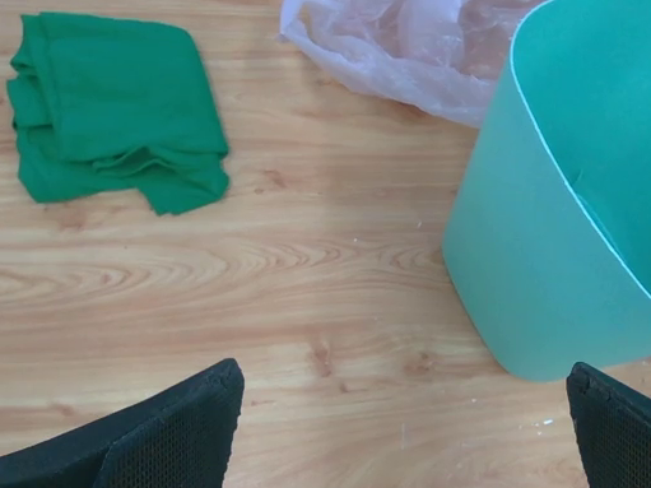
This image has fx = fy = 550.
Locate a small dark green folded cloth with one point.
Answer:
[114, 108]
